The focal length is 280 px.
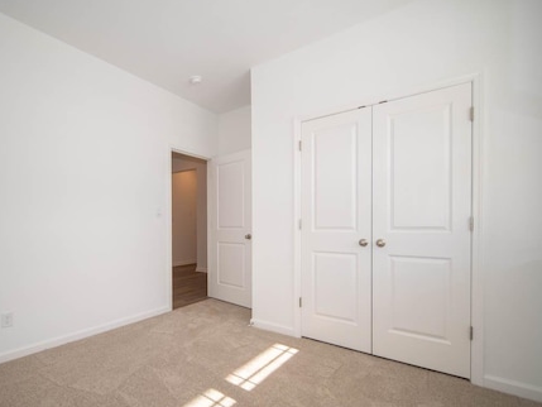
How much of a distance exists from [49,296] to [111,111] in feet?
6.39

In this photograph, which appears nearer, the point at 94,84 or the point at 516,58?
the point at 516,58

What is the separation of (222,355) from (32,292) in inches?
68.0

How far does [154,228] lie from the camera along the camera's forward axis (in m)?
3.24

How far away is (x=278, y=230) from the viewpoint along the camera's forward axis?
9.53 ft

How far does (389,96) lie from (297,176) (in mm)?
938

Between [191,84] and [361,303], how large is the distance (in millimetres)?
2957

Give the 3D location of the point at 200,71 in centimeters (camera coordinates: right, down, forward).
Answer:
(-81, -143, 310)

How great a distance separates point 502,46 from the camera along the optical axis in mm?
2212

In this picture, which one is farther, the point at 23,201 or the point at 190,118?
the point at 190,118

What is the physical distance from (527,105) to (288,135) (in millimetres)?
1601

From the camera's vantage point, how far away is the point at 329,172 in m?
2.71

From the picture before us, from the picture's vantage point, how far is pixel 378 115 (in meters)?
2.53

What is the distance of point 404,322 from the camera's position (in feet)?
7.78

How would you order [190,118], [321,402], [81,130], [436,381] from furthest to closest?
[190,118] > [81,130] > [436,381] > [321,402]

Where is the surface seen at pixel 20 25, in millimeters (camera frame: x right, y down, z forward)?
(-2112, -1496, 2118)

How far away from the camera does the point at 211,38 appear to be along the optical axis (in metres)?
2.60

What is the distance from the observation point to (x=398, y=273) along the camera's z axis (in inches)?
95.2

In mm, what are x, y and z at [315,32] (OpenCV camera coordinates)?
(335, -1477, 2691)

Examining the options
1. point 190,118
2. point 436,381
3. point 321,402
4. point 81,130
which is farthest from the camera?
point 190,118

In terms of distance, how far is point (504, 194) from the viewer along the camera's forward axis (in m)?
2.15

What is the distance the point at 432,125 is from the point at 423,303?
132 cm
